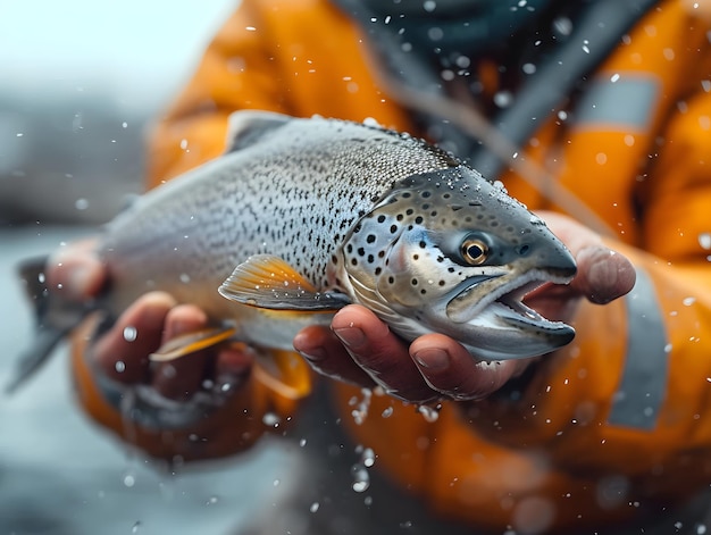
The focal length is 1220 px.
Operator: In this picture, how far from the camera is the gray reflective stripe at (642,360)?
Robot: 75.6 cm
